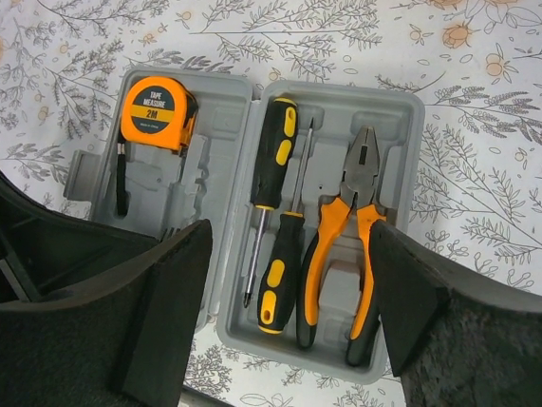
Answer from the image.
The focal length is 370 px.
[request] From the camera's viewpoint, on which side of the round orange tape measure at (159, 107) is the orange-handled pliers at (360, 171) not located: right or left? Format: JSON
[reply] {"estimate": "left"}
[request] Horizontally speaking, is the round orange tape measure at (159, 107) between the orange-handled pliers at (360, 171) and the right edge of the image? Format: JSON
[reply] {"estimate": "no"}
